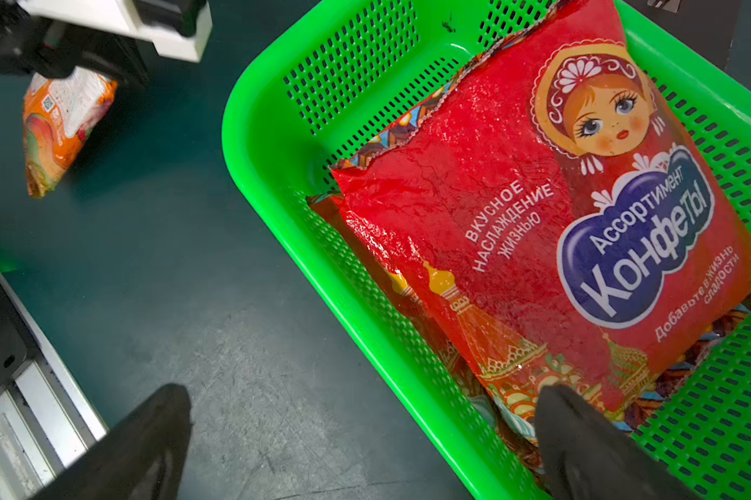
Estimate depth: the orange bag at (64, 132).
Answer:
32.3cm
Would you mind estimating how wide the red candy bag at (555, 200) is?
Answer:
19.0cm
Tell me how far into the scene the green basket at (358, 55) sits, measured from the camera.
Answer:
30.4cm
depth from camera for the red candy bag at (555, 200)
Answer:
21.8cm
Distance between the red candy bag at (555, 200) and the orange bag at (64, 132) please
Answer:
39.8cm
